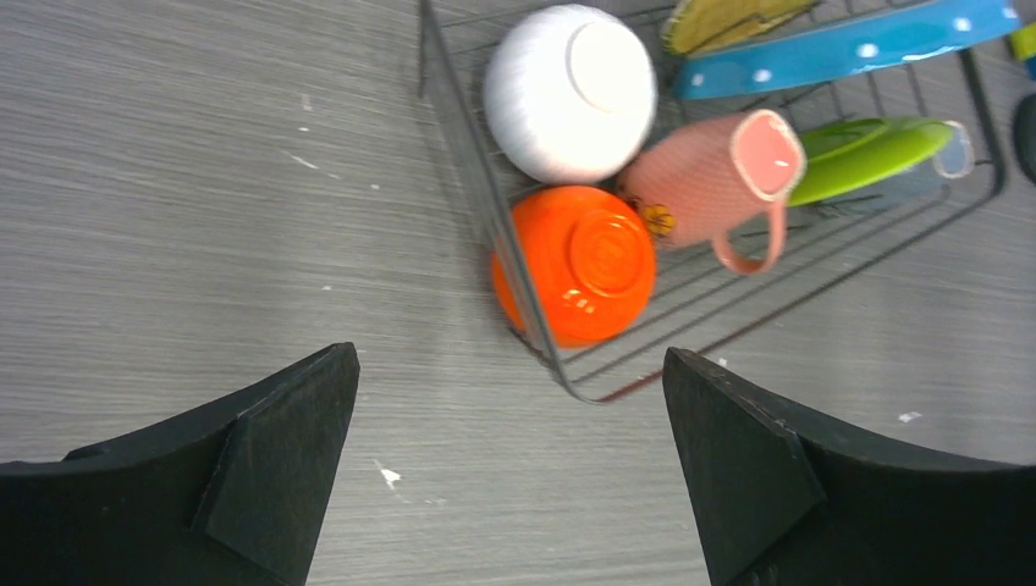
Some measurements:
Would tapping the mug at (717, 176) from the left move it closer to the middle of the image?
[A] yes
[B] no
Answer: B
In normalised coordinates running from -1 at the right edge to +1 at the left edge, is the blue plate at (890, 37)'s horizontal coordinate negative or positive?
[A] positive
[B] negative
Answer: B
